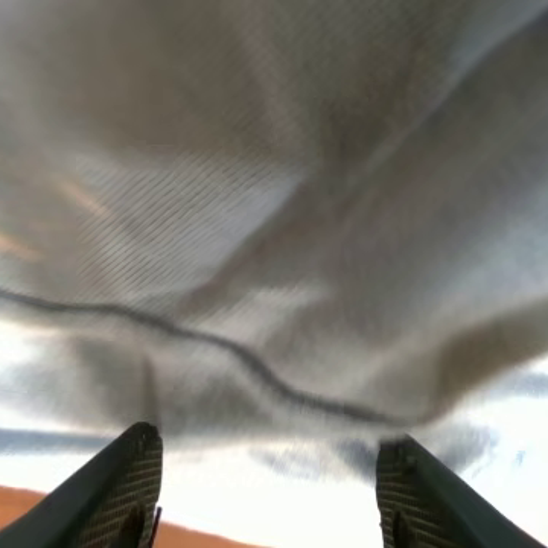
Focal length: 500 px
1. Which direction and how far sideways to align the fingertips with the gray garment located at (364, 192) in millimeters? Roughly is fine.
Right by 14mm.
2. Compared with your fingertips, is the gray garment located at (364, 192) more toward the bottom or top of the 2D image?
Top.
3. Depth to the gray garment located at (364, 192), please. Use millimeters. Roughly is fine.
71mm.
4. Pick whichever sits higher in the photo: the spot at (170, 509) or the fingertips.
The fingertips.
